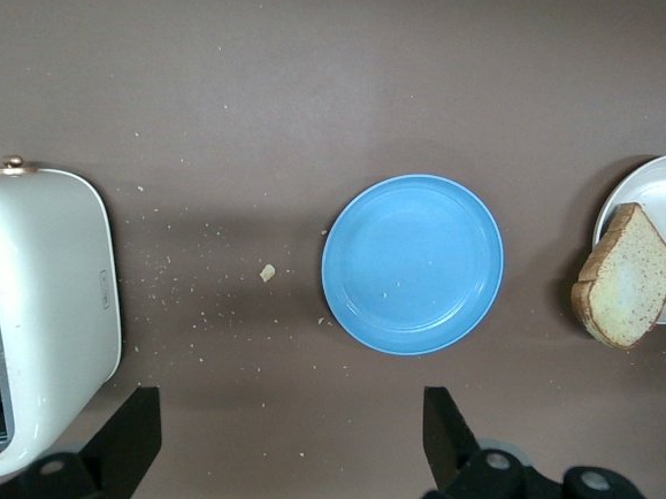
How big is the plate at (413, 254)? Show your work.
Physical span ~ 19.6 cm
Opposite edges: (322, 265), (502, 265)
Span in the image = 502 - 322 = 180 px
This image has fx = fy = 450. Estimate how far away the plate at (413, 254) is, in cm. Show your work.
Distance = focal length * physical span / span in the image = 450 * 19.6 / 180 = 49.0 cm
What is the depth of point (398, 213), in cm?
47.8
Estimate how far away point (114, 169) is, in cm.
45.1
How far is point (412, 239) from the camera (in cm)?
48.5
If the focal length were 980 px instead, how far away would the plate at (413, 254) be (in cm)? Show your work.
Distance = focal length * physical span / span in the image = 980 * 19.6 / 180 = 106.7 cm
